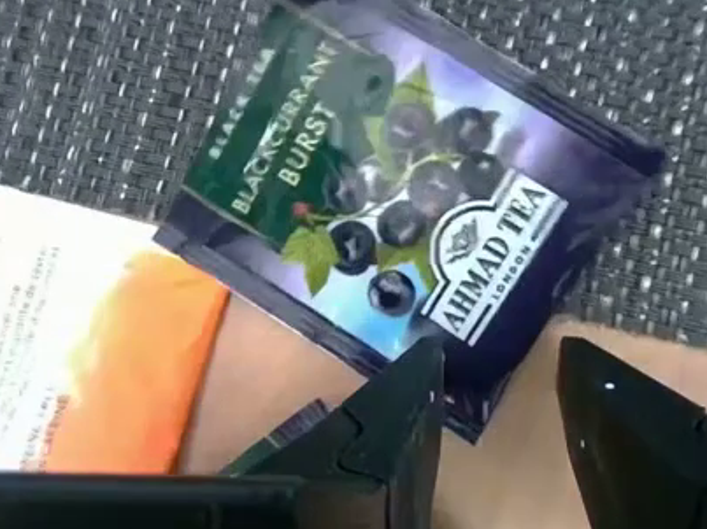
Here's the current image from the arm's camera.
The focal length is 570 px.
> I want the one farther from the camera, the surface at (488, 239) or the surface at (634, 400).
The surface at (488, 239).
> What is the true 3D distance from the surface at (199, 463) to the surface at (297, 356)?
3.1 centimeters.
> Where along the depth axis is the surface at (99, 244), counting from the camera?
13.4 centimeters.
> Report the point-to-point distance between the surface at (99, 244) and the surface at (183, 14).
5.5 centimeters.
